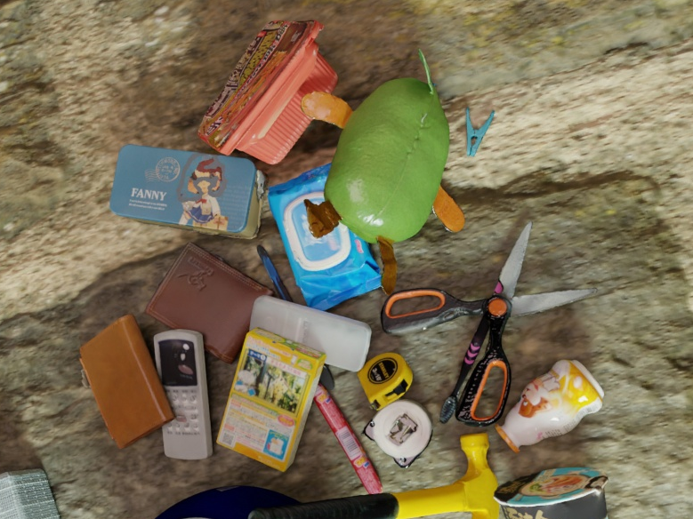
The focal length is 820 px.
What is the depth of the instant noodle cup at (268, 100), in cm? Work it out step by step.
Opposite edges: (318, 22), (225, 155)
Physical size parallel to the image plane ≈ 17.6 cm
Apparent size = √((318 − 225)² + (155 − 22)²) = 162 px
Distance from the camera = focal length × physical size ÷ apparent size = 820 × 17.6 ÷ 162 = 89.1 cm
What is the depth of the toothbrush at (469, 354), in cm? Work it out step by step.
Opposite edges: (500, 283), (444, 423)
Physical size parallel to the image plane ≈ 16.2 cm
Apparent size = √((500 − 444)² + (423 − 283)²) = 151 px
Distance from the camera = focal length × physical size ÷ apparent size = 820 × 16.2 ÷ 151 = 88.0 cm
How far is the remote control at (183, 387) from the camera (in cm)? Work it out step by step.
Opposite edges: (176, 329), (189, 460)
Physical size parallel to the image plane ≈ 15.0 cm
Apparent size = √((189 − 176)² + (460 − 329)²) = 132 px
Distance from the camera = focal length × physical size ÷ apparent size = 820 × 15.0 ÷ 132 = 93.2 cm
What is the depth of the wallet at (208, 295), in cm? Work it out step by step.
Opposite edges: (164, 277), (249, 329)
Physical size parallel to the image plane ≈ 11.5 cm
Apparent size = √((249 − 164)² + (329 − 277)²) = 100 px
Distance from the camera = focal length × physical size ÷ apparent size = 820 × 11.5 ÷ 100 = 94.3 cm
